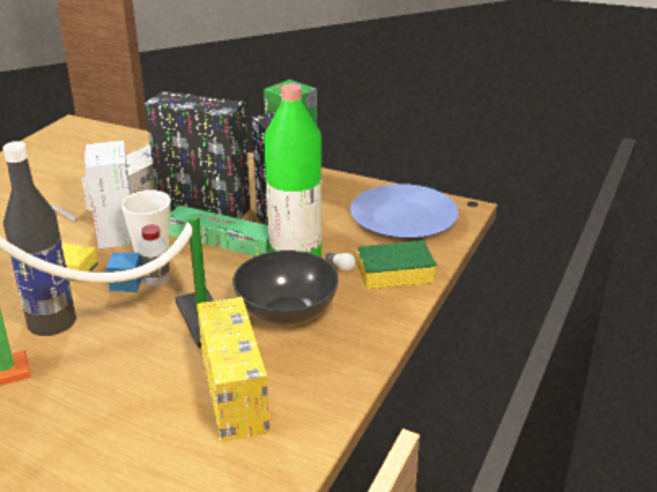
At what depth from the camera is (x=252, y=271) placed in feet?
4.203

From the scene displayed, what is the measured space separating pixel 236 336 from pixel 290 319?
5.47 inches

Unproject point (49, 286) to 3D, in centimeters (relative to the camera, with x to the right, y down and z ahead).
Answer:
(-40.9, 6.0, 116.2)

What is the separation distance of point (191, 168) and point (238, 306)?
0.428m

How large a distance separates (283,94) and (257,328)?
35.5 centimetres

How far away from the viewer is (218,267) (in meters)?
1.364

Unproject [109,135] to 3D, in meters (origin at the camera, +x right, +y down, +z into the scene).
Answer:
(-0.502, -0.253, 1.816)

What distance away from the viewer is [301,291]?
1.292m

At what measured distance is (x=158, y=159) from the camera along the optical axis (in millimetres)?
1470

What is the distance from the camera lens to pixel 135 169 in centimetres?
151.5

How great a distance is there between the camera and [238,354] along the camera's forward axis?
3.359 feet

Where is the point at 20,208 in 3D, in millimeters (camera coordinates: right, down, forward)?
(-430, -52, 1098)

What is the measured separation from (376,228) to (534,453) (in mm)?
541

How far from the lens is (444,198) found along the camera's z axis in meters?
1.525

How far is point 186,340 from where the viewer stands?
1.200 m

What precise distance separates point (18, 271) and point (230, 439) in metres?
0.401

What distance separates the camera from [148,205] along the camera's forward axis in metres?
1.376
